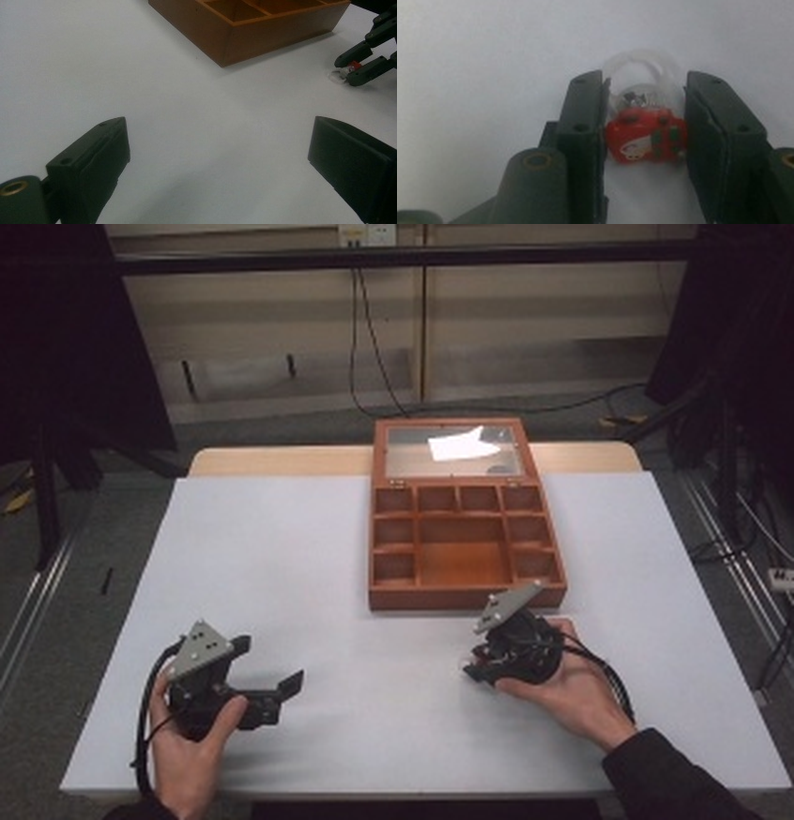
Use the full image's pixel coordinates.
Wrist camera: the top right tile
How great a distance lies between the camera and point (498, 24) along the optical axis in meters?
0.122

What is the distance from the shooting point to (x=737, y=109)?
7.6 cm

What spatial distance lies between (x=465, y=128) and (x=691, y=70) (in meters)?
0.071

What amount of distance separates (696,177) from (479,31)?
0.083 m

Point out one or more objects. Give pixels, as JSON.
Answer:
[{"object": "small red-and-clear toy ring", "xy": [642, 131]}]

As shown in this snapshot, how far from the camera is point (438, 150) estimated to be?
0.376 ft

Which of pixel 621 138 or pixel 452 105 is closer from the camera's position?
pixel 621 138

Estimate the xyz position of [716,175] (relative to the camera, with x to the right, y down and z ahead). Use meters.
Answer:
(0.024, 0.012, 0.072)

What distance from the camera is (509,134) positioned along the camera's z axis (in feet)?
0.376

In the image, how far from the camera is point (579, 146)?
2.77 inches

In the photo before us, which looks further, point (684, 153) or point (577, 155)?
point (684, 153)

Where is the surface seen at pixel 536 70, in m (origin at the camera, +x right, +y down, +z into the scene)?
(-0.019, -0.013, 0.118)

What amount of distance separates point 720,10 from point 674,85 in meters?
0.038

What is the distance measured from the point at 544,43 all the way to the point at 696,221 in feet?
0.235

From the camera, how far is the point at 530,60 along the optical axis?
0.119 meters

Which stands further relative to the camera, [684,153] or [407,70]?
[407,70]

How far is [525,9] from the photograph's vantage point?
0.123 meters

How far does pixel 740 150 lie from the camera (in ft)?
0.224
